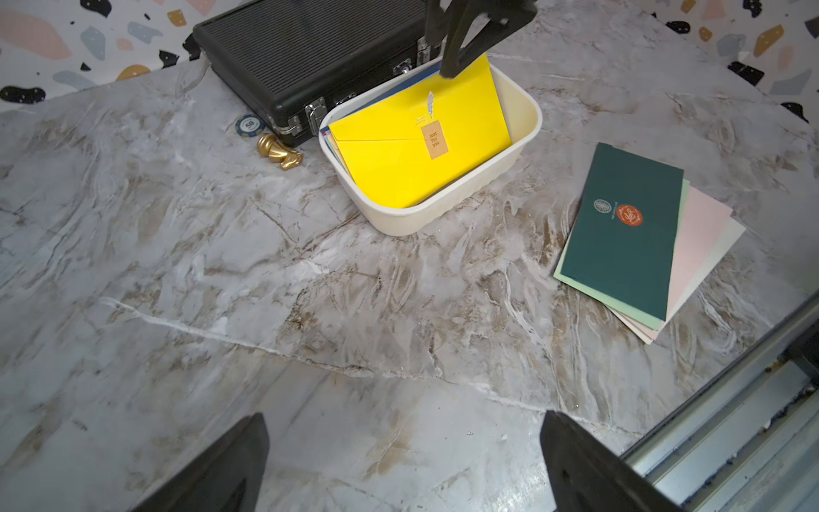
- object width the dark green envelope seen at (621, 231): 112 mm
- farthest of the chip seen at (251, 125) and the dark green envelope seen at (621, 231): The chip
